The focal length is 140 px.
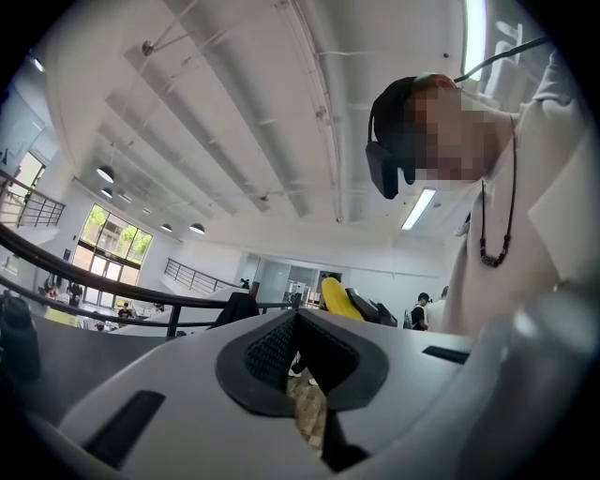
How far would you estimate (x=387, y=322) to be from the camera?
0.841 ft

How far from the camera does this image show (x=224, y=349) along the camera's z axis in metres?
0.05

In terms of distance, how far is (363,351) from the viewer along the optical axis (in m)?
0.06
